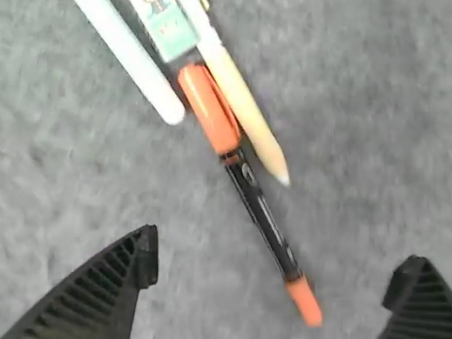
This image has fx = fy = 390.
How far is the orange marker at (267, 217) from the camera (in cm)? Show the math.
Real size ≈ 14.6 cm
Opposite edges: (189, 65), (321, 322)
Size in the image = √((321 − 189)² + (322 − 65)²) = 289 px
Distance = focal length × real size / size in the image = 390 × 14.6 / 289 = 19.7 cm
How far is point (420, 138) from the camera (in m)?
0.200
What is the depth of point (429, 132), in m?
0.200
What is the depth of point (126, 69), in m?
0.179
